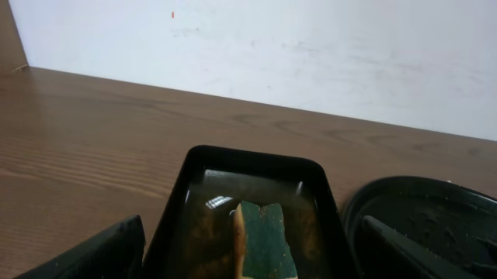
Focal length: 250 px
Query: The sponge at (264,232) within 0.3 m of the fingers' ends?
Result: Yes.
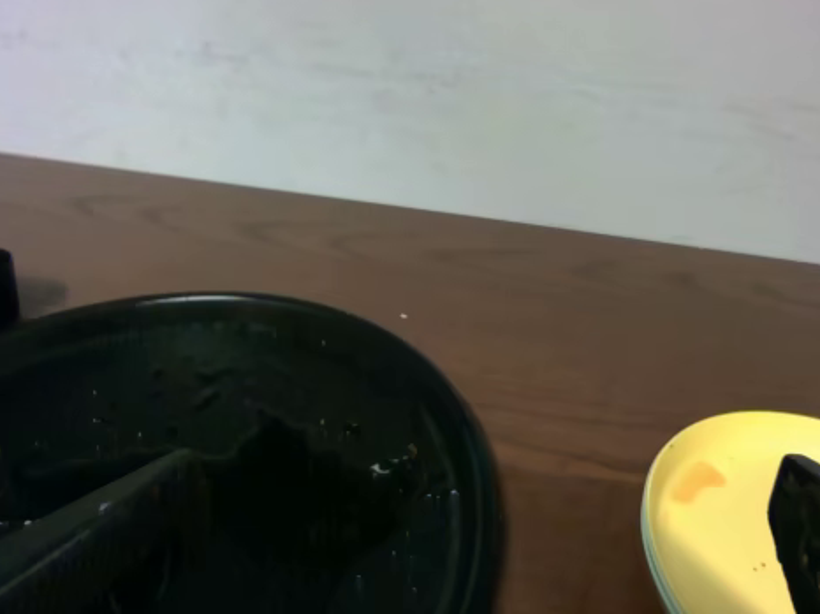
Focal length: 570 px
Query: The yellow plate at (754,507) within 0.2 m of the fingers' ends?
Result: No.
